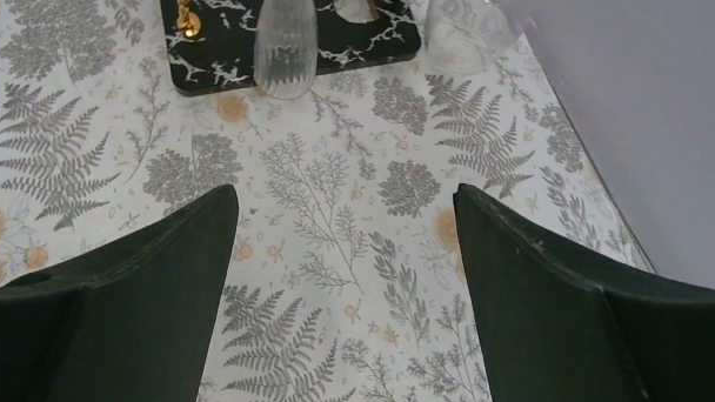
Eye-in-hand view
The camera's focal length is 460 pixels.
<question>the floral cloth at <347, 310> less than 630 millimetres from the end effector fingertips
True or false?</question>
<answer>true</answer>
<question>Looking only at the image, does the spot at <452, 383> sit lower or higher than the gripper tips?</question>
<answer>lower</answer>
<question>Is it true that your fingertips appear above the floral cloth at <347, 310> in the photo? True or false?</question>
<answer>true</answer>
